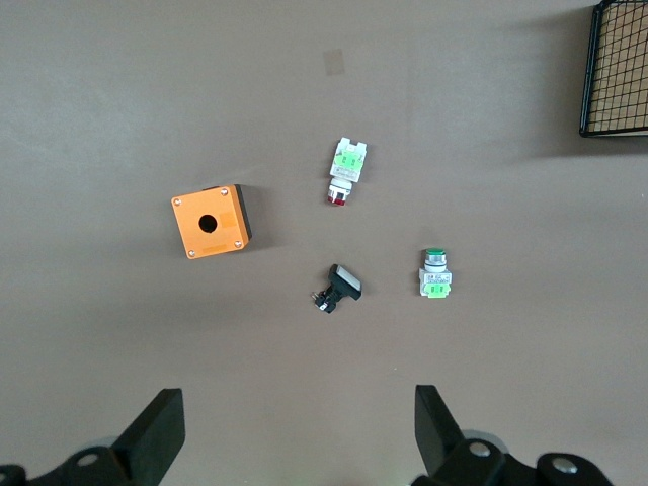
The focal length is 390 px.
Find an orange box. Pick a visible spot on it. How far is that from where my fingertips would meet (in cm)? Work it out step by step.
Where the fingertips would meet: at (302, 395), depth ~ 16.4 cm
Orange box: at (210, 215), depth ~ 46.7 cm
Ahead = object depth - fingertip depth = 46.7 - 16.4 = 30.3 cm
Right of the fingertips ~ -12.9 cm
Down from the fingertips ~ -10.1 cm
Total distance = sqrt(ahead**2 + right**2 + down**2) = sqrt(30.3**2 + (-12.9)**2 + (-10.1)**2) = 34.4 cm
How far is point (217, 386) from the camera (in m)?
0.58
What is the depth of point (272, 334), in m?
0.57
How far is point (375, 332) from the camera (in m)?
0.57
